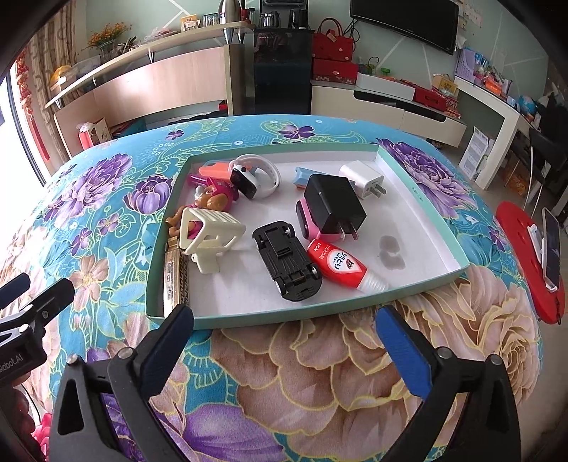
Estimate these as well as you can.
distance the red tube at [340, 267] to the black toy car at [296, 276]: 4 centimeters
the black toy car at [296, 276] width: 3 centimeters
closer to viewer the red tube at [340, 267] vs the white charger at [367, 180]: the red tube
